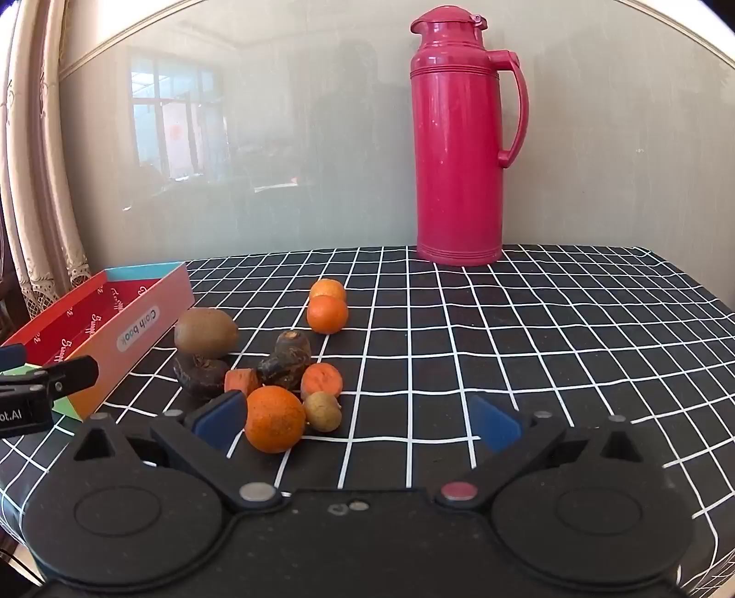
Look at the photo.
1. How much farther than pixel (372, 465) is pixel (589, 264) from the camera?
around 24.6 centimeters
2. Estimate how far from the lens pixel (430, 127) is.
around 39.8 centimeters
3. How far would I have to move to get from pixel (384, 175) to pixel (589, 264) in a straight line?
around 35.6 centimeters
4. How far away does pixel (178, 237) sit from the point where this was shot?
around 60.8 centimeters
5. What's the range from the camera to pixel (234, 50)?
around 43.7 centimeters
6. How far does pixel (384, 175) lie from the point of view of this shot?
around 52.4 centimeters
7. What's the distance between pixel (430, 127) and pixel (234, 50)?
around 37.9 centimeters
